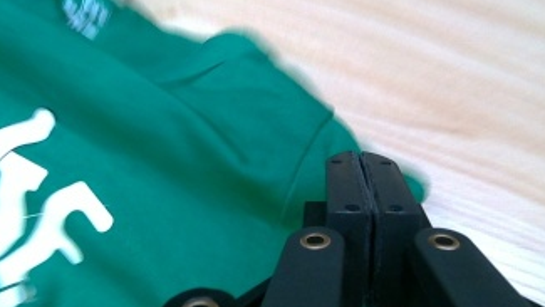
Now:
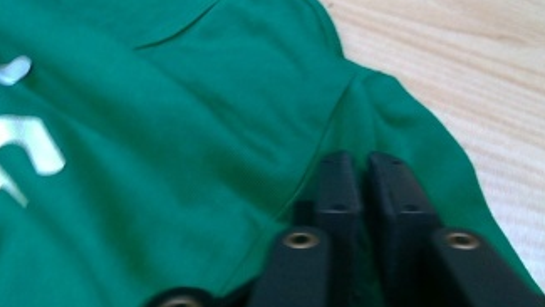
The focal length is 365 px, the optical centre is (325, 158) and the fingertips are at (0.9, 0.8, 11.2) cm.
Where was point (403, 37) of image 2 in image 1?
[370, 134]
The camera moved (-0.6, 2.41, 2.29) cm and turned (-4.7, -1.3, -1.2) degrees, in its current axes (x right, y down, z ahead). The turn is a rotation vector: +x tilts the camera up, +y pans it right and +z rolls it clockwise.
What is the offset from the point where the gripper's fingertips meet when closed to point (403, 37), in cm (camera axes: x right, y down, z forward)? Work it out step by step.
In image 1: (370, 134)
Lens distortion: small
With the camera's turn undone = (370, 134) rotated by (4.7, 1.3, 1.2) degrees = (380, 105)
Shift in y = 105 - 37 = 68 px
Pixels from centre = 105 - 158 = -53 px
Depth = (focal length × move down - pixels from centre × move ahead) / shift = (365 × 2.41 - (-53) × 2.29) / 68 = (879.65 - (-121.37)) / 68 = 1001.02 / 68 = 14.7 cm
Right of the camera = (x - centre x) × depth / focal length = (403 - 325) × 14.7 / 365 = 3.1 cm
Down from the camera = (y - centre y) × depth / focal length = (37 - 158) × 14.7 / 365 = -4.9 cm
Offset = (right, down, depth) - fingertips = (3.1, -4.9, 14.7) - (0.9, 0.8, 11.2) = (2.2, -5.7, 3.5) cm
Is that point where the fingertips would close? no
